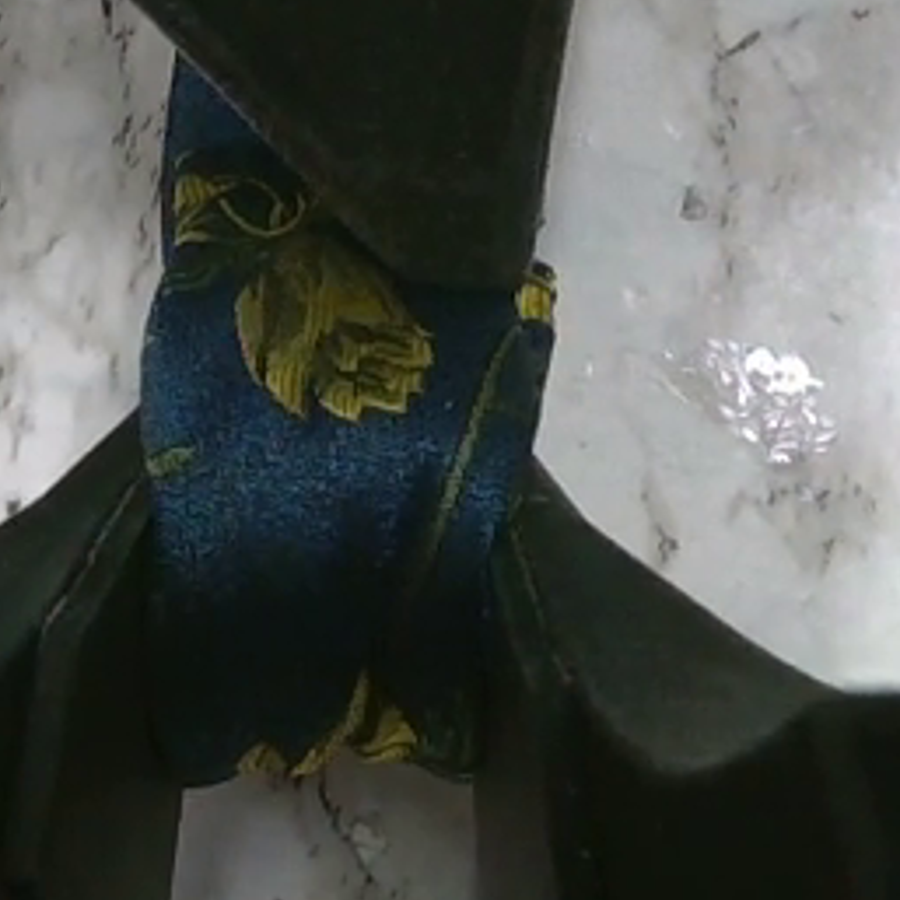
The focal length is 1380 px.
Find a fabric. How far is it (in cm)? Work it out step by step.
Position in the image: (337, 414)
Edge pixels: (140, 418), (526, 460)
Size in pixels = sqrt((526 - 140)**2 + (460 - 418)**2) = 388 px
Actual size ~ 3.3 cm
Depth = focal length * actual size / size in pixels = 1380 * 3.3 / 388 = 11.7 cm
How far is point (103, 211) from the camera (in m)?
0.16
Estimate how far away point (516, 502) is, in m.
0.11
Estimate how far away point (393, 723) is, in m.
0.12
